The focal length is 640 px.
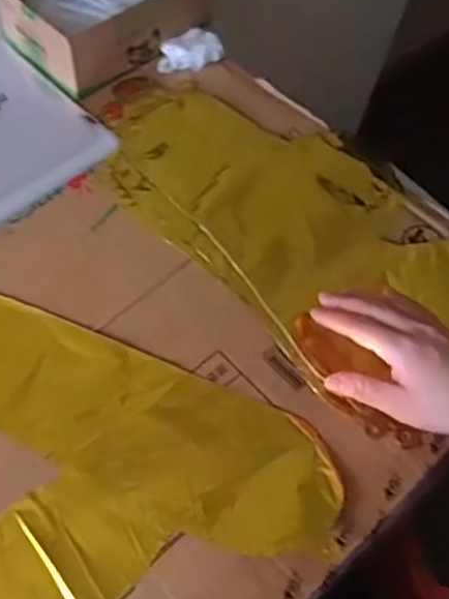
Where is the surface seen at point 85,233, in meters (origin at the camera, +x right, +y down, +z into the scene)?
(-0.123, -0.058, 0.558)

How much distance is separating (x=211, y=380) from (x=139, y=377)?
0.184ft

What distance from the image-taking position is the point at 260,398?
49.9 centimetres

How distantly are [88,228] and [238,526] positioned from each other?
280 millimetres

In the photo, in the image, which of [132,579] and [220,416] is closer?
[132,579]

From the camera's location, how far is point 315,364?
0.526 metres

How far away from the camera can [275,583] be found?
0.437 metres

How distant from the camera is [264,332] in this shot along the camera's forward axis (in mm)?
523

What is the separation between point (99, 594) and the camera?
413mm

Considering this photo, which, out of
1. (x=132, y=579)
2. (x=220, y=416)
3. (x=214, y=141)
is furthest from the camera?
(x=214, y=141)

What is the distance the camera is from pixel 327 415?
49.8cm

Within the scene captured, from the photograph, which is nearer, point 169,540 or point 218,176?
point 169,540

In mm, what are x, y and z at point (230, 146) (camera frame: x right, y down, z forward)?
(3, -144, 619)

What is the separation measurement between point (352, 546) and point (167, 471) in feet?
0.455

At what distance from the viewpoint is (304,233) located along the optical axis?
0.569m

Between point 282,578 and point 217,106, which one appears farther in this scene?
point 217,106

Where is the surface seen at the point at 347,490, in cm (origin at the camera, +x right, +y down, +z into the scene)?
(8.6, 13.8, 46.9)

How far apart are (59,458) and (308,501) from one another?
0.181m

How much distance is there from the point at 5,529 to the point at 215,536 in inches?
5.74

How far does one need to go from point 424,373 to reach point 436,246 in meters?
0.169

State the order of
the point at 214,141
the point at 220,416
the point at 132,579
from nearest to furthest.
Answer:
1. the point at 132,579
2. the point at 220,416
3. the point at 214,141

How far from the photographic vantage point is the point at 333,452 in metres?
0.484

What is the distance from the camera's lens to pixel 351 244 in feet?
1.893
